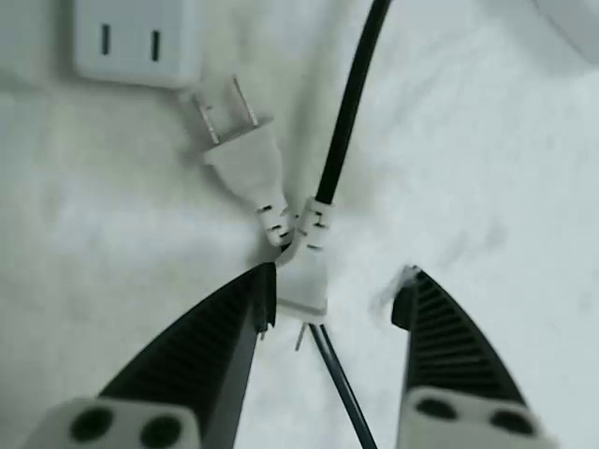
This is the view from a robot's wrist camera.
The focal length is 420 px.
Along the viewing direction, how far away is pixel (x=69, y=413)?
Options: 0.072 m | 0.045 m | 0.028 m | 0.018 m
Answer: 0.072 m
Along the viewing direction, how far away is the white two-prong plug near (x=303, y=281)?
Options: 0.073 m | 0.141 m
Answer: 0.141 m
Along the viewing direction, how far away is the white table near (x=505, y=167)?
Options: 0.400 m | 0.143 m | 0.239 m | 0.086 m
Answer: 0.143 m
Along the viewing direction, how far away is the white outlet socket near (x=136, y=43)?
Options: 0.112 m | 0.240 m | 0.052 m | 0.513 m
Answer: 0.112 m
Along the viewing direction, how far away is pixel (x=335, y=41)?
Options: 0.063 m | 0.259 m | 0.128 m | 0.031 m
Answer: 0.128 m
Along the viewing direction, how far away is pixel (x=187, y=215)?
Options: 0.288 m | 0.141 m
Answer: 0.141 m
